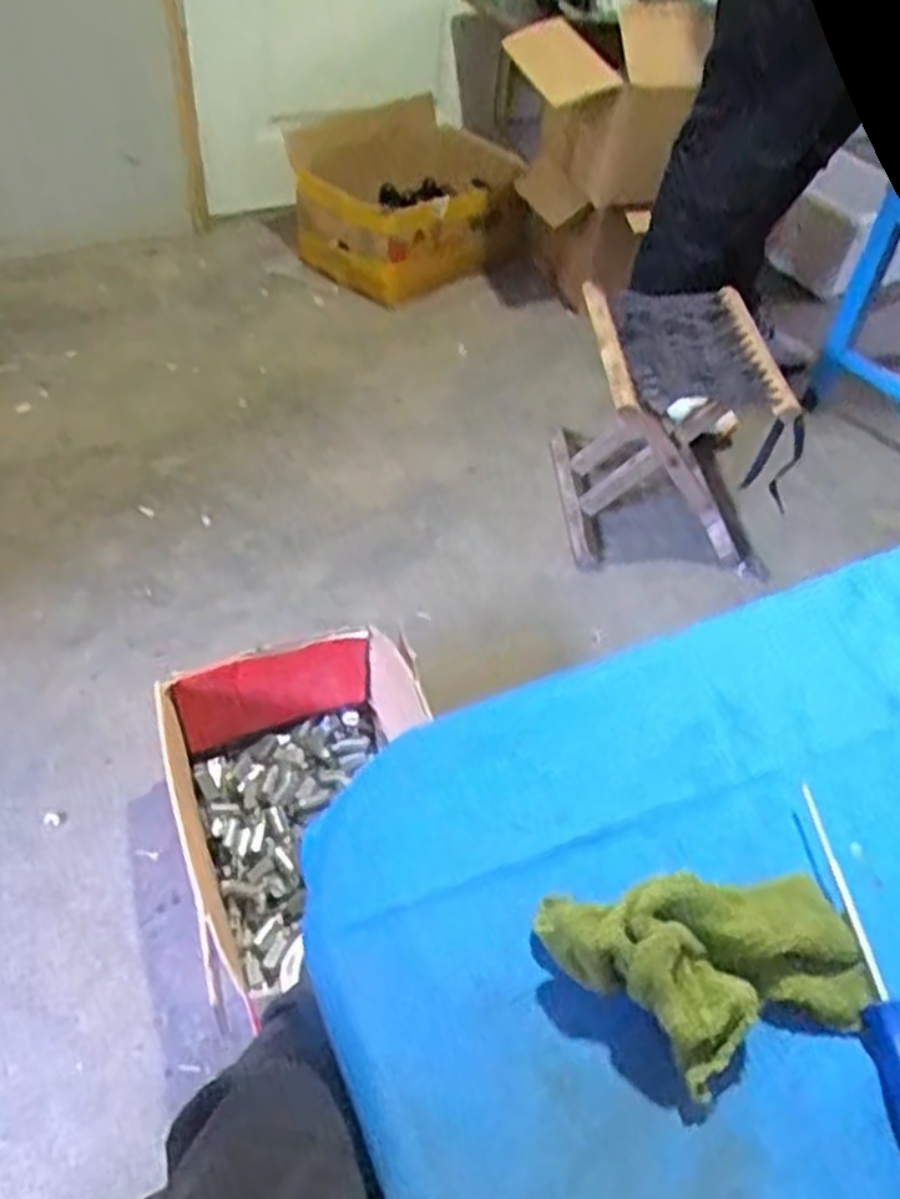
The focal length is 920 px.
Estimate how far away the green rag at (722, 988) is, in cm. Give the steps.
Opposite edges: (547, 955), (863, 957)
Actual span ≈ 12.7 cm
Span in the image = sqrt((863 - 547)^2 + (957 - 955)^2) = 316 px
Depth = focal length * actual span / span in the image = 920 * 12.7 / 316 = 37.0 cm
